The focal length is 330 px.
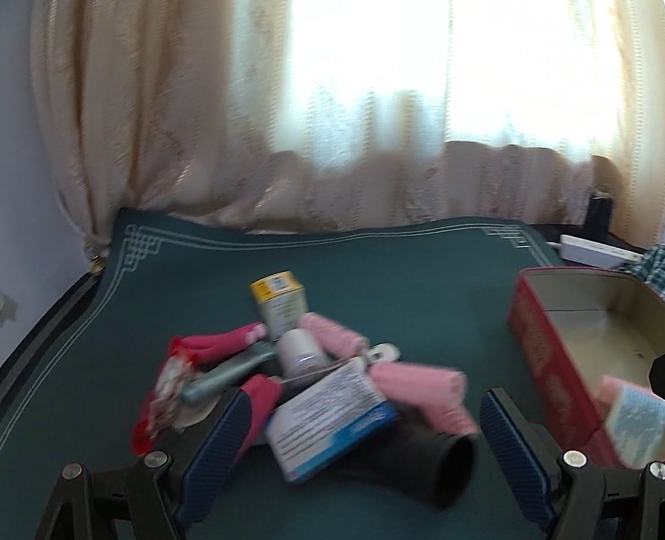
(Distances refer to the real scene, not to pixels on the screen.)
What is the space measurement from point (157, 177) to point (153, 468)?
576 millimetres

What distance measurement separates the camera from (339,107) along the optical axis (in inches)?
18.32

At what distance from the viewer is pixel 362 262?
18.90 inches

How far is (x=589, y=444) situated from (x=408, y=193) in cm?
47.3

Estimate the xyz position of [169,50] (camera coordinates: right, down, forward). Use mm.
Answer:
(-278, -370, 407)

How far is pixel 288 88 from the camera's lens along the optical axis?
469 mm

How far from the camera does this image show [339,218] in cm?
56.8

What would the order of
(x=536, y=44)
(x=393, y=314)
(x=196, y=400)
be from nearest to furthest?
(x=196, y=400), (x=393, y=314), (x=536, y=44)

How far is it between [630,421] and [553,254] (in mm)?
353

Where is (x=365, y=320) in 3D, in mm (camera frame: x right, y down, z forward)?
(36, 55, 358)

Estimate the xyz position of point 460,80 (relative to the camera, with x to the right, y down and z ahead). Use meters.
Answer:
(0.202, -0.324, 0.452)

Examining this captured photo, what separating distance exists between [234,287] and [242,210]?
176mm

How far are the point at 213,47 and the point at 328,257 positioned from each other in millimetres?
390

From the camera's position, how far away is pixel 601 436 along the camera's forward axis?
5.00 inches

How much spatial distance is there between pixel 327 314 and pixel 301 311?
4.5 centimetres

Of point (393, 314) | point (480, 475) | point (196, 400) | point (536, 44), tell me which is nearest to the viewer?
point (480, 475)

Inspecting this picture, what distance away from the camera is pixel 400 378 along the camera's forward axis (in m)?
0.22

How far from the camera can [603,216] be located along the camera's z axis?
1.440ft

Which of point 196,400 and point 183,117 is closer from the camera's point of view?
point 196,400

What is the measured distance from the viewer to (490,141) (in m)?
0.51

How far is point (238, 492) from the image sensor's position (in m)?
0.19

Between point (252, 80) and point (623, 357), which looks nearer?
point (623, 357)

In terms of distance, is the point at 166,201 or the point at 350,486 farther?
the point at 166,201
